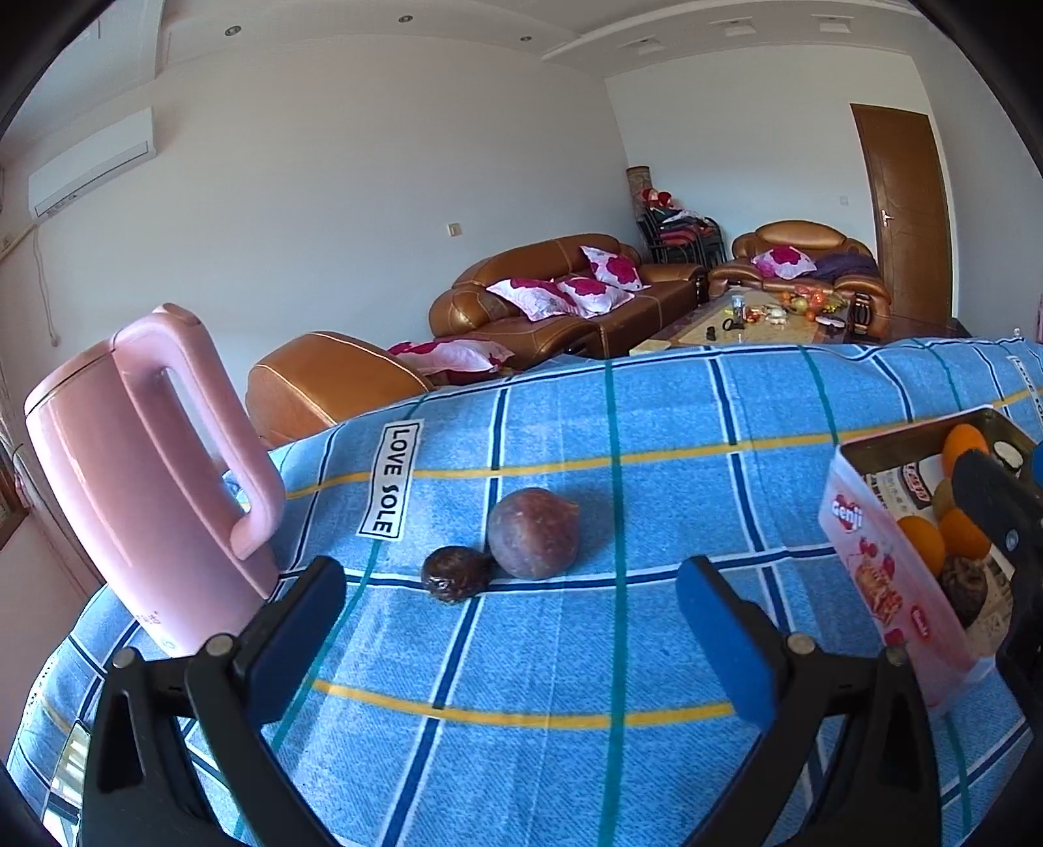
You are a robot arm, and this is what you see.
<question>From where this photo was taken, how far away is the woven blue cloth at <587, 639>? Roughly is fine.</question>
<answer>approximately 17 centimetres</answer>
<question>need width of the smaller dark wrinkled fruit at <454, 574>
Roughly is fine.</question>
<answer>approximately 4 centimetres</answer>
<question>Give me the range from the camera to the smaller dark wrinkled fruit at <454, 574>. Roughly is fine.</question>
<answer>approximately 20 centimetres</answer>
